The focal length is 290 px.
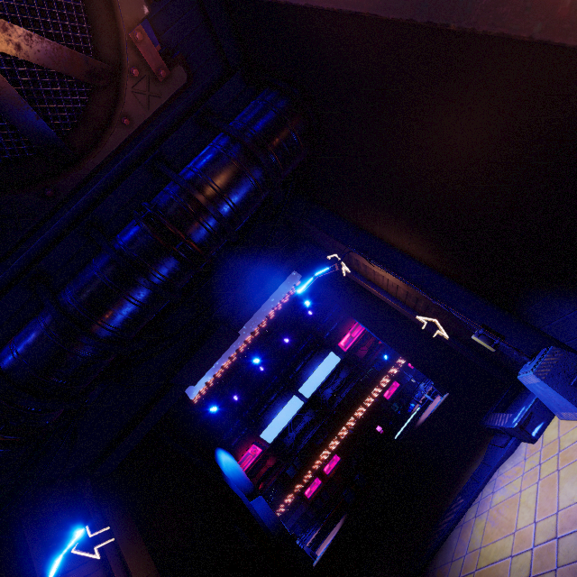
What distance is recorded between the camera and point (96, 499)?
1081 cm

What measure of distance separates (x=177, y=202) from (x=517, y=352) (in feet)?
25.2

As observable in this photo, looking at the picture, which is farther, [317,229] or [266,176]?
[317,229]

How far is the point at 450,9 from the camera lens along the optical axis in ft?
8.56

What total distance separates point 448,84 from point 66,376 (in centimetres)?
823

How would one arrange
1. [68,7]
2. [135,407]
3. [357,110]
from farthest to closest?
[135,407] > [357,110] > [68,7]

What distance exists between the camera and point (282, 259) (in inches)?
494

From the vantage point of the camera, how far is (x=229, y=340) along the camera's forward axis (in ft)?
41.3

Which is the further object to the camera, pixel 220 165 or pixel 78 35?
pixel 220 165

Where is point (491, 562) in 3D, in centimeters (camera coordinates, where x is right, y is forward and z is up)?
(330, 468, -444)

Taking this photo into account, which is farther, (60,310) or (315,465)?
(315,465)

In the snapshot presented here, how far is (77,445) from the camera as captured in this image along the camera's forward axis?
10102 mm

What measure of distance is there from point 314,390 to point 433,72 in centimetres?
2488

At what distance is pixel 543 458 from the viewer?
5.43 m

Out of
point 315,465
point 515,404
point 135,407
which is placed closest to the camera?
point 515,404

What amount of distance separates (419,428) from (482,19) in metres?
23.1

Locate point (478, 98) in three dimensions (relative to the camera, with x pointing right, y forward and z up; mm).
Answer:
(2501, 3803, 2501)

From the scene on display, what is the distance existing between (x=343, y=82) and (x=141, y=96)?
3.48 meters

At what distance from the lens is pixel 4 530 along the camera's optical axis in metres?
8.47

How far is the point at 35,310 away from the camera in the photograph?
640 cm

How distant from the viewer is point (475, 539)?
18.0ft

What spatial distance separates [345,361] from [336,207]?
65.7 feet

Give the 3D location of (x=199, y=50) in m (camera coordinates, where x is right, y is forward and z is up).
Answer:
(-1.82, 5.91, 4.89)
